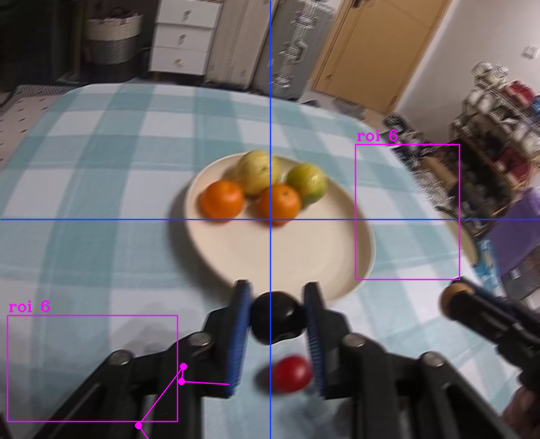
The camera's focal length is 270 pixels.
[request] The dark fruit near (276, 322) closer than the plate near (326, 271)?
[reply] yes
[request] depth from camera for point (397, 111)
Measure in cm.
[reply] 230.2 centimeters
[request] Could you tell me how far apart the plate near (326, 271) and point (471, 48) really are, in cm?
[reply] 246.4 centimeters
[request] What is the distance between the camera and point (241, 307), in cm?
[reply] 10.2 centimeters
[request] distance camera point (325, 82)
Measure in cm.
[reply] 205.5 centimeters
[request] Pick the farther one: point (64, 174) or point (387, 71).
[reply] point (387, 71)
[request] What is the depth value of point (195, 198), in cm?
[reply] 25.4 centimeters
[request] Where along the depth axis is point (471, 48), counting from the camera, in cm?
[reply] 137.4 centimeters
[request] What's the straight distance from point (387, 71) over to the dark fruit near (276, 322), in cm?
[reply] 257.7 centimeters
